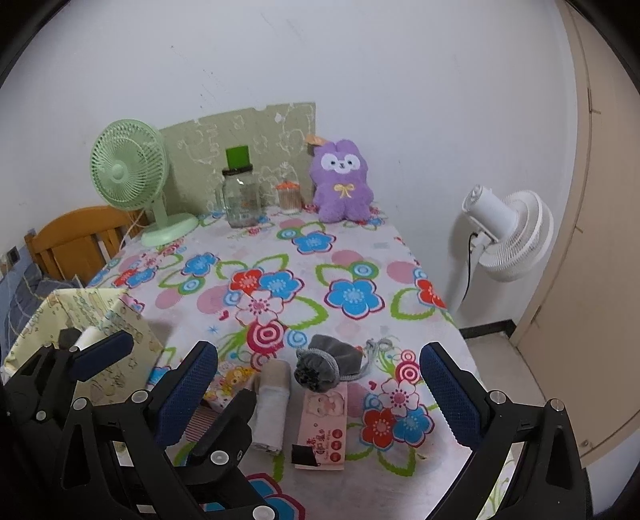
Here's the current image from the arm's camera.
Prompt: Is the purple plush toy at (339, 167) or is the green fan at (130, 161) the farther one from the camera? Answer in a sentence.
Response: Ranking the purple plush toy at (339, 167) and the green fan at (130, 161) by depth, the farther comes out as the purple plush toy.

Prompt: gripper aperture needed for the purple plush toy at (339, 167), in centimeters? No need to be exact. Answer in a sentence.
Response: Edge to edge, the purple plush toy at (339, 167) spans 12 cm.

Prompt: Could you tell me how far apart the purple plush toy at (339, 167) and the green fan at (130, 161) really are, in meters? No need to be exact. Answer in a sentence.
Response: The Euclidean distance from the purple plush toy at (339, 167) to the green fan at (130, 161) measures 0.46 m.

